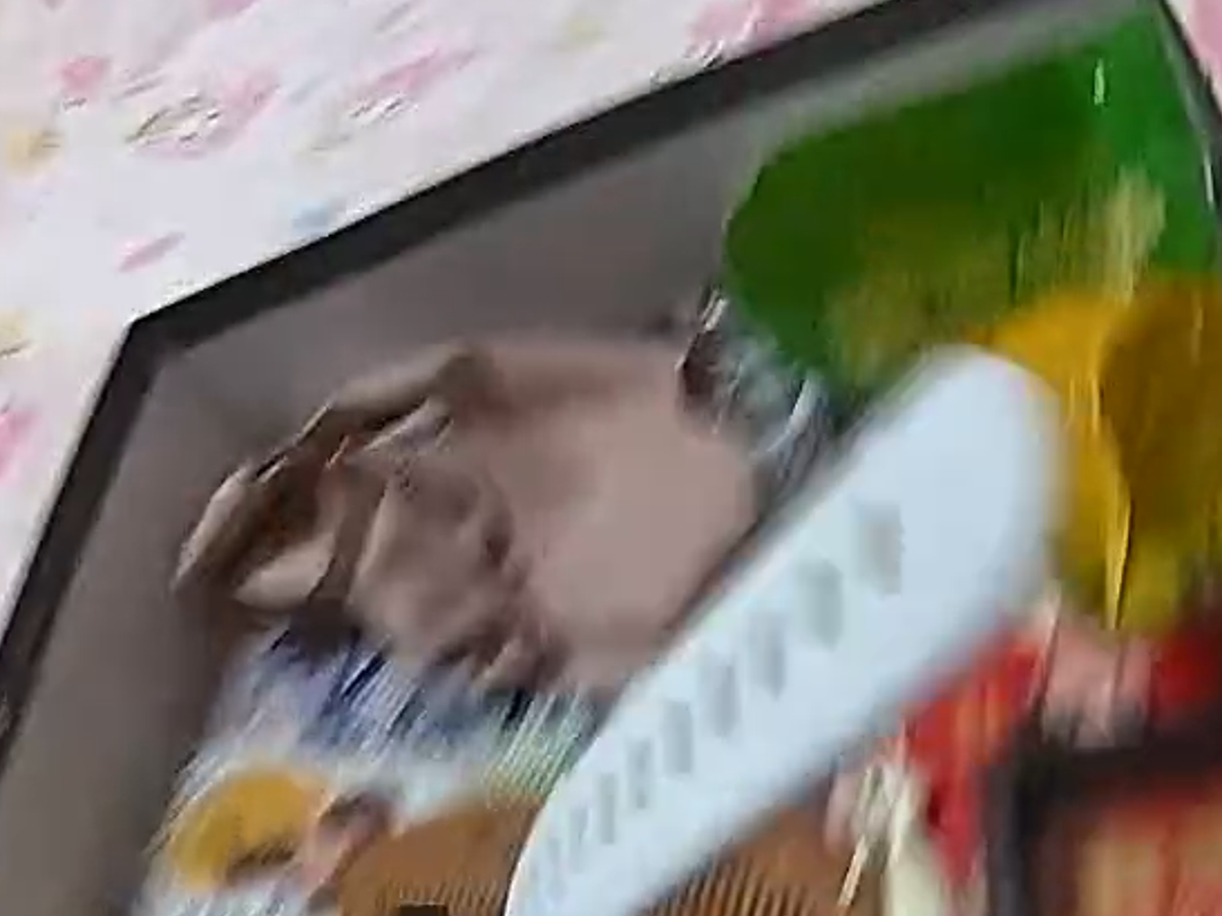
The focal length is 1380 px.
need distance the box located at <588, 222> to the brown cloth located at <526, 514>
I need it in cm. The direct distance between the box located at <588, 222> and the brown cloth located at <526, 514> works out to 7.9 cm.
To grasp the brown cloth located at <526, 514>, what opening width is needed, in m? The width across the brown cloth located at <526, 514> works out to 0.078 m.
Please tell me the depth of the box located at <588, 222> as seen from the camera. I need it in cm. The box located at <588, 222> sits 32.6 cm from the camera.
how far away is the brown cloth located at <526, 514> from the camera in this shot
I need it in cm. The estimated depth of the brown cloth located at <526, 514> from the camera is 30.1 cm.
